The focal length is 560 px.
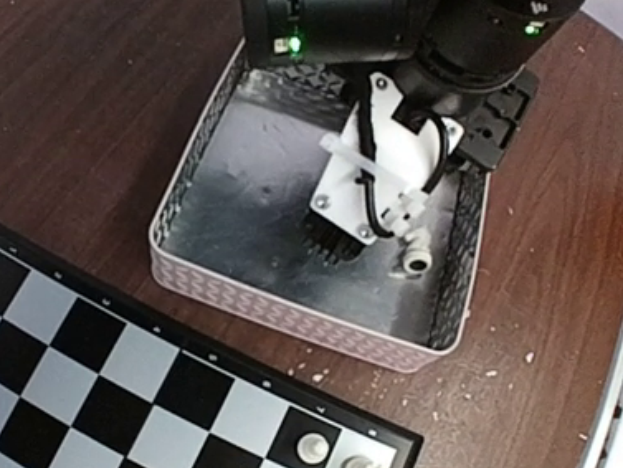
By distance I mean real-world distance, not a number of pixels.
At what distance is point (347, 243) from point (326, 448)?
0.350 feet

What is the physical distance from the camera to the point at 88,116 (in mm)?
342

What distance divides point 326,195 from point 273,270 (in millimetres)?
74

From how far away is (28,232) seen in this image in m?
0.303

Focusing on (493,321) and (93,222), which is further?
(493,321)

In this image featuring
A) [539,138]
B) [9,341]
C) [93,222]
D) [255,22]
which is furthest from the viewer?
[539,138]

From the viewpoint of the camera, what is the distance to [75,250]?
30.6cm

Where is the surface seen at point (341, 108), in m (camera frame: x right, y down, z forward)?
(0.021, -0.087, 0.382)

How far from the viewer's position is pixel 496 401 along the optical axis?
32.6 cm

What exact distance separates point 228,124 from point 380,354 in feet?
0.576

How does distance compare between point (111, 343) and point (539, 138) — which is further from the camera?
point (539, 138)

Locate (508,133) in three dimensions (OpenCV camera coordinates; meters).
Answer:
(0.103, -0.052, 0.276)

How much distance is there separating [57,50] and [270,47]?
261 millimetres

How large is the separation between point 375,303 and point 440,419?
8.0cm

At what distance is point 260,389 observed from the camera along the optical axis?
283 millimetres

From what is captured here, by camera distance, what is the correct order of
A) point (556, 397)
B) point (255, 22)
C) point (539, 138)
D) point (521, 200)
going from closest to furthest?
point (255, 22), point (556, 397), point (521, 200), point (539, 138)

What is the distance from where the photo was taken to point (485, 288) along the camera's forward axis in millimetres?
355

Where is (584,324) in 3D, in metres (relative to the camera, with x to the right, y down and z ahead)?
(0.195, 0.064, 0.362)

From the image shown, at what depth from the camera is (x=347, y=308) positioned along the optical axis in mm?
325

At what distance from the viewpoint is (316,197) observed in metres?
0.268

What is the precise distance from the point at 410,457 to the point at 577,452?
5.14 inches

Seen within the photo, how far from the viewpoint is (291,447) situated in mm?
274

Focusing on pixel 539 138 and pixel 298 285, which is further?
pixel 539 138
